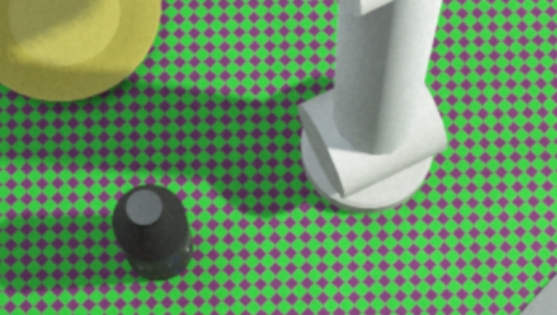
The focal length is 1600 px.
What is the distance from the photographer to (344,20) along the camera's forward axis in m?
1.158

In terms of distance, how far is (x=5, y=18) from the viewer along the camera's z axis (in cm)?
158.1

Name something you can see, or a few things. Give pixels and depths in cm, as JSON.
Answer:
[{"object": "bottle", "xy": [153, 231], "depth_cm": 136.6}, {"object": "plate", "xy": [61, 6], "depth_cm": 158.6}]

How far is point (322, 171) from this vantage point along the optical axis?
1520 mm

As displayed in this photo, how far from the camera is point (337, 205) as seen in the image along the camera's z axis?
154.0cm

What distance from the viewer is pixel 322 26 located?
5.211ft

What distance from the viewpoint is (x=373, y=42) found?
3.779 feet

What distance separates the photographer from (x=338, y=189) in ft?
4.804
